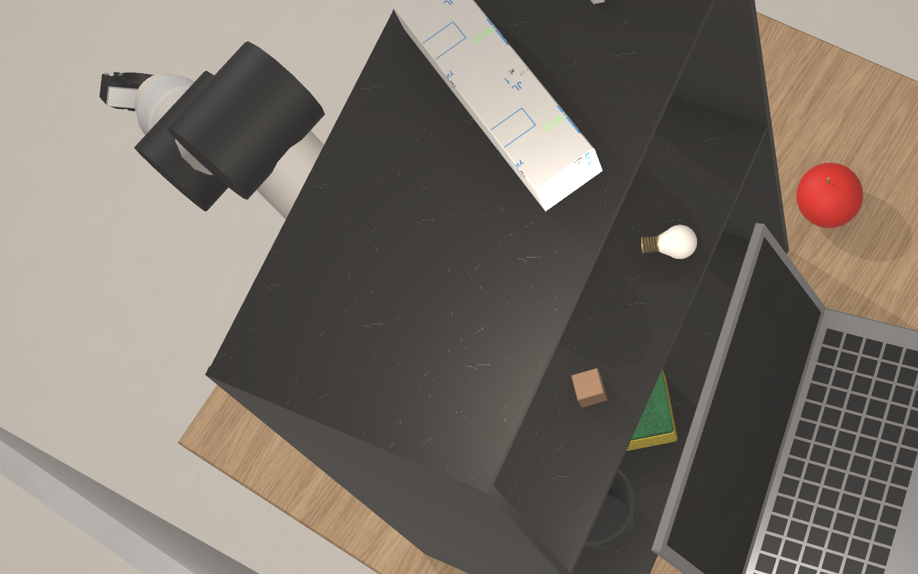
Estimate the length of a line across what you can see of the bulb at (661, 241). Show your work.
Physical size ≈ 4.5 cm
Opposite edges: (641, 241), (696, 241)
Size in the image = 696 - 641 = 55 px
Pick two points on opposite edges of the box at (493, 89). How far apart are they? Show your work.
Physical size ≈ 4.8 cm
Opposite edges: (468, 110), (525, 65)
Size in the image = √((525 - 468)² + (110 - 65)²) = 73 px
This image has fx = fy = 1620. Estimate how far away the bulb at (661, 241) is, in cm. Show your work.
Depth = focal length × physical size / size in the image = 1620 × 4.5 / 55 = 132.5 cm
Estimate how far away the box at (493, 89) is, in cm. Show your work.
Depth = focal length × physical size / size in the image = 1620 × 4.8 / 73 = 106.5 cm
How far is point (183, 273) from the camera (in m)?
2.806
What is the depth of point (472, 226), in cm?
106.6
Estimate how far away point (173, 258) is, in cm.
282.1
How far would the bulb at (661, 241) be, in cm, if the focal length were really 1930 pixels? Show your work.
Depth = focal length × physical size / size in the image = 1930 × 4.5 / 55 = 157.9 cm
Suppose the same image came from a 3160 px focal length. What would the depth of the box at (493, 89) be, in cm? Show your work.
Depth = focal length × physical size / size in the image = 3160 × 4.8 / 73 = 207.8 cm
